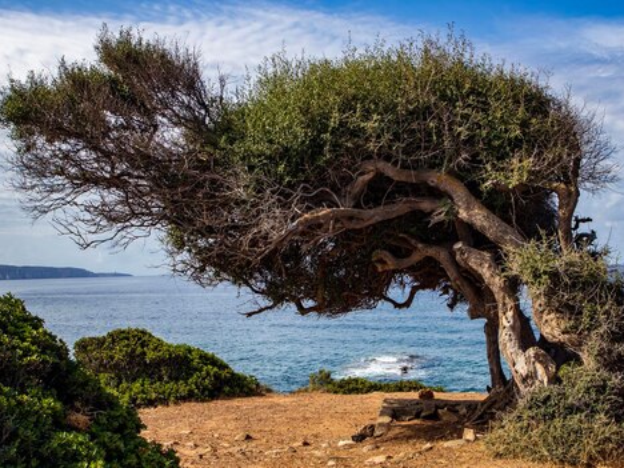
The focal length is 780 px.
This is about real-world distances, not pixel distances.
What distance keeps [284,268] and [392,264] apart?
2.04 m

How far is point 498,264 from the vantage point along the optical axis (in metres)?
12.5

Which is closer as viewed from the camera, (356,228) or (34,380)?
(34,380)

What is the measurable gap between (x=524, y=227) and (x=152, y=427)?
7.92 m

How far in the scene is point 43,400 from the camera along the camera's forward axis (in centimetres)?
676

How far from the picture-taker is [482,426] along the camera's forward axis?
12866mm

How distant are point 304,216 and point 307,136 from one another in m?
1.27

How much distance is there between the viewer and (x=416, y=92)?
474 inches

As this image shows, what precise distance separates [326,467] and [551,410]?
3.27 m

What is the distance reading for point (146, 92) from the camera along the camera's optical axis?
1313cm

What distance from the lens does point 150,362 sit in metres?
18.9

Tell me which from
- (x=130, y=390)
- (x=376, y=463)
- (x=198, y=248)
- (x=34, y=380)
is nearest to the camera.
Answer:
(x=34, y=380)

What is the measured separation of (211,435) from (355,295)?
3.69 metres

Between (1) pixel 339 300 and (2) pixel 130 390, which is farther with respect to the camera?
(2) pixel 130 390

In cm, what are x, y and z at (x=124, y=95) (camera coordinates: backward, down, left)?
(-1349, -239, 323)

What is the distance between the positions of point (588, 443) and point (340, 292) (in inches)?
223

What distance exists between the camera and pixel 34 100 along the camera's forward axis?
41.8 ft

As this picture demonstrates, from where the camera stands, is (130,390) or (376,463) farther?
(130,390)

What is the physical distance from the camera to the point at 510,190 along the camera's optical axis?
12.3 metres

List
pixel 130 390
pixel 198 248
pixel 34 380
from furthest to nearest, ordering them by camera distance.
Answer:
1. pixel 130 390
2. pixel 198 248
3. pixel 34 380

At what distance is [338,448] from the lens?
12.5m

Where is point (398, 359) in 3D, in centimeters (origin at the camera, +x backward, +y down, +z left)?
(-3808, 612, -420)

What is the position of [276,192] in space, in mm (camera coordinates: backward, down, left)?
(-12250, -648, 553)
